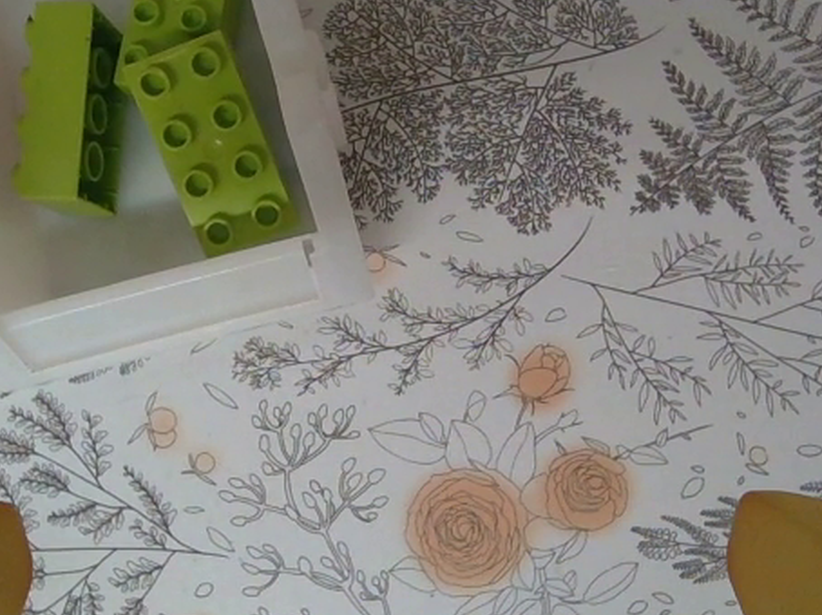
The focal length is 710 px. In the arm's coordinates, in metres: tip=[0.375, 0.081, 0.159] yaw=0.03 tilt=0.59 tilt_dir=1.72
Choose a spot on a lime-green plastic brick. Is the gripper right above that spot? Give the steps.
Lime-green plastic brick: pixel (69, 129)
Going straight down, the gripper lands at: (409, 437)
Error right in the image ~ -0.101 m
Error up in the image ~ 0.097 m
Image right, in the arm's axes = (cos(yaw), sin(yaw)) = (cos(0.03), sin(0.03)) = (1.000, 0.030)
Image up, in the arm's axes = (-sin(yaw), cos(yaw)) = (-0.030, 1.000)
Move = error right * image right + error up * image up = -0.101 * (1.000, 0.030) + 0.097 * (-0.030, 1.000) = (-0.104, 0.094) m
New position = tip + move = (0.375, 0.081) + (-0.104, 0.094) = (0.271, 0.175) m
Distance to move = sqrt((-0.104)**2 + 0.094**2) = 0.140 m
Lined up (within 0.02 m)? 0.140 >= 0.02, so no
